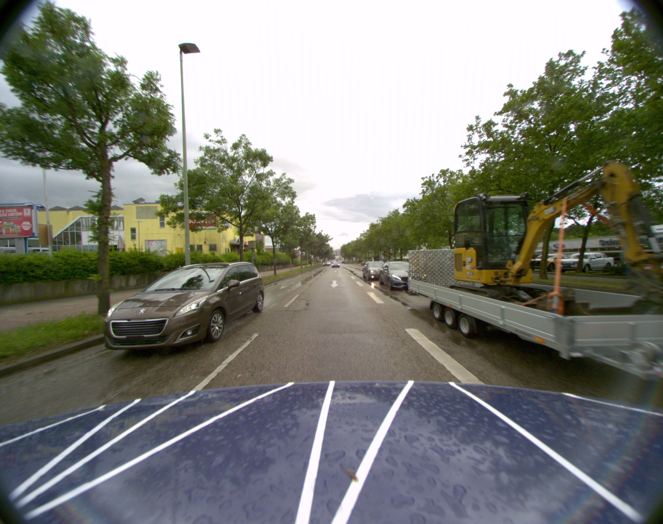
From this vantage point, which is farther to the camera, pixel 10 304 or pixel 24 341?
pixel 10 304

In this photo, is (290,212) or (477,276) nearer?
(477,276)

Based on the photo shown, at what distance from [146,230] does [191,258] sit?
3000cm

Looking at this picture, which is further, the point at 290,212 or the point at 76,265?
the point at 290,212

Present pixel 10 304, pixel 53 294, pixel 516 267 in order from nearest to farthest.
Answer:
pixel 516 267, pixel 10 304, pixel 53 294

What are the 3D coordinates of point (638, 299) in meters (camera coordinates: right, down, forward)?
(3.33, 0.38, 2.54)

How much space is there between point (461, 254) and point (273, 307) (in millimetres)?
6589

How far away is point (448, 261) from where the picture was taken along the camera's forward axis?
739cm

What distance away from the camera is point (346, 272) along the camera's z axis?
114 ft

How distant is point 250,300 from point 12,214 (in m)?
29.9

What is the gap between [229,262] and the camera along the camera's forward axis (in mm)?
25062

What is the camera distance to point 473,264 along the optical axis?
489 centimetres

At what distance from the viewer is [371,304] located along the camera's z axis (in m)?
8.81

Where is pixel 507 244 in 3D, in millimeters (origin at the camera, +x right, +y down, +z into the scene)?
(3491, -396, 4657)

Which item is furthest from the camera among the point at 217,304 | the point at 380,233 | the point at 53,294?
the point at 380,233

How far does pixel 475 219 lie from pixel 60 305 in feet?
47.1

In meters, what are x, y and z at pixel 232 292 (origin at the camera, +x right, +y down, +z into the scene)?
(-2.29, 0.62, 5.31)

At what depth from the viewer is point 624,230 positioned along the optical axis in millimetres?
2676

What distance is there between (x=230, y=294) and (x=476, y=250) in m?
5.46

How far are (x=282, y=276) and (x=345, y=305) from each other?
629 inches

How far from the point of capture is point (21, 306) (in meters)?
8.48

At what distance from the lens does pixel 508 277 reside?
4448mm

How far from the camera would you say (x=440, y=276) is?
732cm
